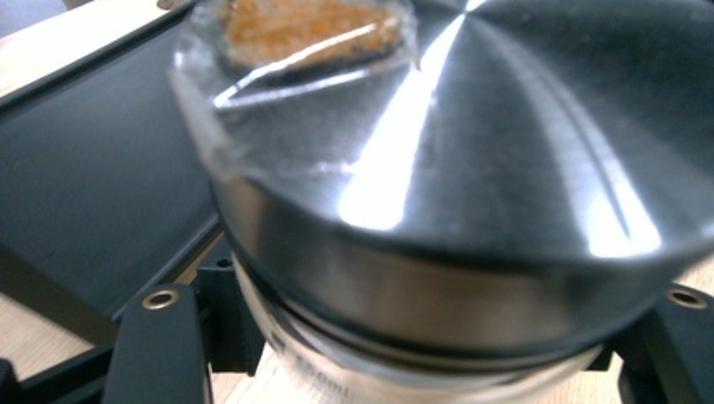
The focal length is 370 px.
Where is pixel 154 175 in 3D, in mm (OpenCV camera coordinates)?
(-122, -16, 219)

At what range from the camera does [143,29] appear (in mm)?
309

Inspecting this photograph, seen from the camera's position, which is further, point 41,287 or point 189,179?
point 189,179

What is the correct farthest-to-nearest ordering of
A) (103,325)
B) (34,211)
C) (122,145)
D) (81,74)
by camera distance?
(81,74)
(122,145)
(34,211)
(103,325)

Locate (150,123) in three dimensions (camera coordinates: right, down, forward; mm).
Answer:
(-141, -54, 247)

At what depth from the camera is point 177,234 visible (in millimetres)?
194

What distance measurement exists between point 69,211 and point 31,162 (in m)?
0.055

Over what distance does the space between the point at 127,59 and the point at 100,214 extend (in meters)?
0.159

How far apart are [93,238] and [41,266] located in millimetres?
25

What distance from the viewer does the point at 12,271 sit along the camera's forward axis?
178 mm

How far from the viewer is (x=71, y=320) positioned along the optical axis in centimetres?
16.4

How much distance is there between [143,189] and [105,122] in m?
0.076

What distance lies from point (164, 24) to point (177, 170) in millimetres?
184

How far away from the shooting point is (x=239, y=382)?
14.4 cm

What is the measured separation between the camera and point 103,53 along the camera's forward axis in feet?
0.938

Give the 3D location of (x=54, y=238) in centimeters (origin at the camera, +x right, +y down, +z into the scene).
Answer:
(-15.9, 1.9, 19.0)

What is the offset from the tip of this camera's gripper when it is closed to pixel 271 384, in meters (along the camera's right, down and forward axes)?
(-0.043, 0.064, 0.029)

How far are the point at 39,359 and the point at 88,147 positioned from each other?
13.5 centimetres

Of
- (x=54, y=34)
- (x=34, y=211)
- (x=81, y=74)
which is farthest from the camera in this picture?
(x=54, y=34)

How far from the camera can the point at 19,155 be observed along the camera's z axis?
22.5 cm

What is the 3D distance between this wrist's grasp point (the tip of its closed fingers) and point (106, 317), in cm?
14.2

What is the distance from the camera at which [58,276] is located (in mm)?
177

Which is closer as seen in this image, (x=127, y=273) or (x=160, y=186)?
(x=127, y=273)

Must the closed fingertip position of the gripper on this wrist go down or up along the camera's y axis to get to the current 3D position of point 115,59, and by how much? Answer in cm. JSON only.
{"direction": "up", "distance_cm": 12.2}

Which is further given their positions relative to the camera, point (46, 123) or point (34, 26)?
point (34, 26)

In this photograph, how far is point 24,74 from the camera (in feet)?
0.929
